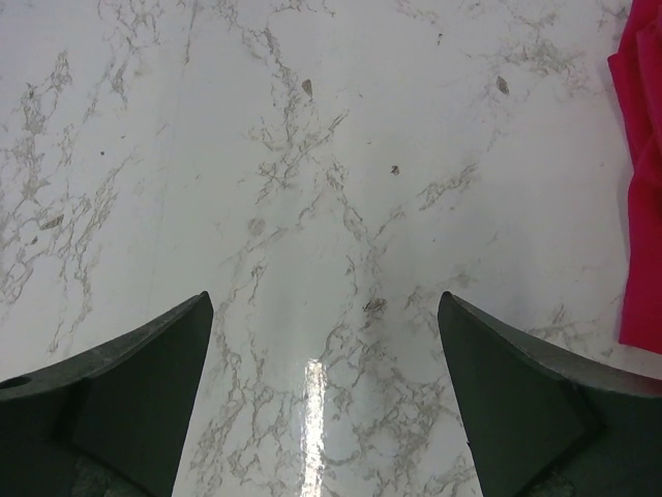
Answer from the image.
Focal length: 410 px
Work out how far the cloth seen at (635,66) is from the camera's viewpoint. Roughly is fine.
It's about 200 mm away.
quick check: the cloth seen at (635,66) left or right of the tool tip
Right, as far as I can tell.
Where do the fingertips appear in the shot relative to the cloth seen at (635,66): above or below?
In the shot, the fingertips are below the cloth seen at (635,66).
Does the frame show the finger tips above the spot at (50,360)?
Yes.
